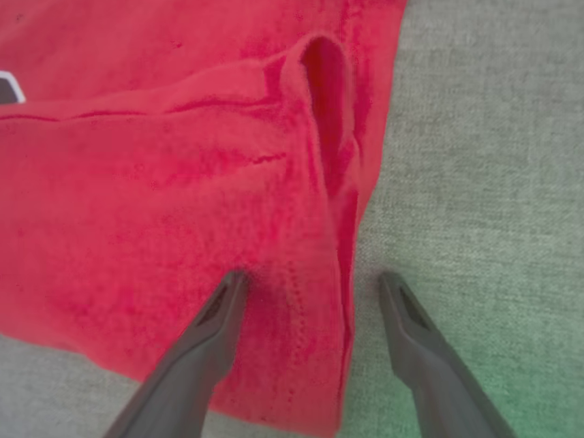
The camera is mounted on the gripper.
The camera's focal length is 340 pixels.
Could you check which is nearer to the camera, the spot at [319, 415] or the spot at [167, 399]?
The spot at [167, 399]
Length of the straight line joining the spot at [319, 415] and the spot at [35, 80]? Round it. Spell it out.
Sixteen centimetres
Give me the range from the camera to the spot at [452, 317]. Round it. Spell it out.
Nine centimetres
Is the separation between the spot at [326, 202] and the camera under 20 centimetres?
Yes
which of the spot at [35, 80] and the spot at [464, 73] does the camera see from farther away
The spot at [35, 80]
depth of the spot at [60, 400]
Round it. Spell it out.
Twelve centimetres
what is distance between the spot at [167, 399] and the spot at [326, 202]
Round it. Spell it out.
Six centimetres
